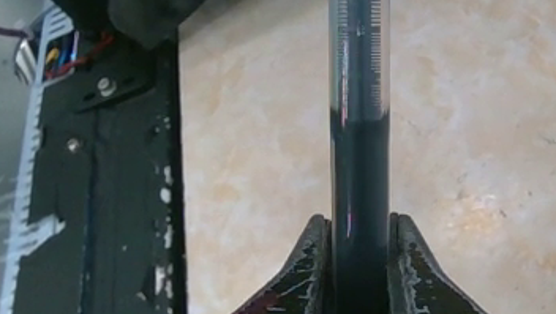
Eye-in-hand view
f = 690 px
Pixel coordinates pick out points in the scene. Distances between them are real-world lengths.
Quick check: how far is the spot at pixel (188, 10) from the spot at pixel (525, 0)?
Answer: roughly 24.6 centimetres
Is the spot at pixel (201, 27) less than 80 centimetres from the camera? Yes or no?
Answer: yes
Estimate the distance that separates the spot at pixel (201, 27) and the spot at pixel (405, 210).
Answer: roughly 24.8 centimetres
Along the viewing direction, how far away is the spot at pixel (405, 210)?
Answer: roughly 38.2 centimetres
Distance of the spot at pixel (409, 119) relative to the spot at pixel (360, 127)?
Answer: roughly 31.2 centimetres
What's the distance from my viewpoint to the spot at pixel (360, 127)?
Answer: roughly 10.8 centimetres
